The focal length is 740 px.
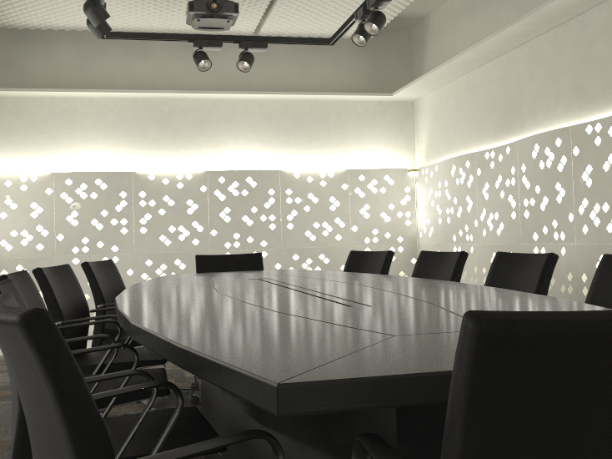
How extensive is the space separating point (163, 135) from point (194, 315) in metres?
4.48

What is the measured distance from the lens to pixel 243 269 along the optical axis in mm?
4547

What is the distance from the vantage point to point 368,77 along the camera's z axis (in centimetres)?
647

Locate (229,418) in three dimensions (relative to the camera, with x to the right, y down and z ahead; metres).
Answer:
(-0.21, 0.53, 2.08)

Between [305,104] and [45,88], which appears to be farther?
[305,104]

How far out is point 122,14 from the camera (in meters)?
5.32

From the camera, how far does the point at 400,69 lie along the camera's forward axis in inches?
258

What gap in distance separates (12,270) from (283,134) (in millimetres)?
2427

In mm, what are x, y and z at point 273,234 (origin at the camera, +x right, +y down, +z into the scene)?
(-273, 37, 6123)

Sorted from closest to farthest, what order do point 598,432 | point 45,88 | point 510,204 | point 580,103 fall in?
point 598,432
point 580,103
point 510,204
point 45,88

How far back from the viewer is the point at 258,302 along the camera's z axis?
210 cm

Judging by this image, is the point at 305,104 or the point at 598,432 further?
the point at 305,104

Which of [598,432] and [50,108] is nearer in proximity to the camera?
[598,432]

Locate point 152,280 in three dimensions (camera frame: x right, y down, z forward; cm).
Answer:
(-73, 24, 352)

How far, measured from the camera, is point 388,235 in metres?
6.49

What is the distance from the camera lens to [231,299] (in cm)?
225

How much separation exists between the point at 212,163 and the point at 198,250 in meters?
0.75

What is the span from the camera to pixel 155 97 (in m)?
6.01

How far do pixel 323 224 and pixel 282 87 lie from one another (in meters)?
1.23

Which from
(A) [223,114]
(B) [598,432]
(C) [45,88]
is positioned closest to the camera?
(B) [598,432]

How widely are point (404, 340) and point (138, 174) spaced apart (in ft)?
16.2

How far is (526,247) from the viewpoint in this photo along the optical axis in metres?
4.60

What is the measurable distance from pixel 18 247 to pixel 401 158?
10.7 feet
